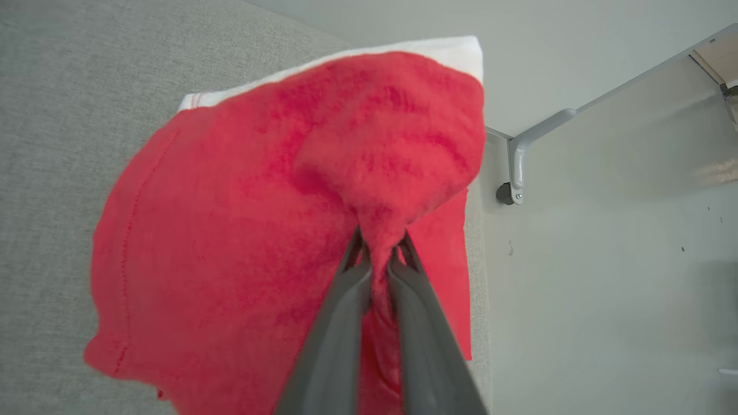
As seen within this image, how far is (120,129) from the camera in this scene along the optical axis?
0.557 feet

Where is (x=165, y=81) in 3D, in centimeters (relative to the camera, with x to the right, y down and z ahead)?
(-13.8, -8.4, 19.0)

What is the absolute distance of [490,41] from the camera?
0.541 m

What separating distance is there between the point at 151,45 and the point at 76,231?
133 millimetres

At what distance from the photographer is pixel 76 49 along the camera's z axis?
0.171 meters

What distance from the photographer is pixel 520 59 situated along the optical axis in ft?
1.840

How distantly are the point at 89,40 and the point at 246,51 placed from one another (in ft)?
0.325

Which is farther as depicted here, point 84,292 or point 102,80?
point 102,80

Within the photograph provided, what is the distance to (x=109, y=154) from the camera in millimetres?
164

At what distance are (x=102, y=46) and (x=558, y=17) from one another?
2.118 feet

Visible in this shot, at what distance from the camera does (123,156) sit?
6.56 inches

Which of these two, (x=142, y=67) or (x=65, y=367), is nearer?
(x=65, y=367)

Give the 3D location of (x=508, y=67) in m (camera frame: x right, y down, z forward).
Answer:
(0.288, -0.282, 0.578)

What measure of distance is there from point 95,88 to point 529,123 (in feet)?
2.468

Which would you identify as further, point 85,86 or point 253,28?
point 253,28

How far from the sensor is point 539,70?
567 millimetres

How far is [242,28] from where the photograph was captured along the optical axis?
232 millimetres
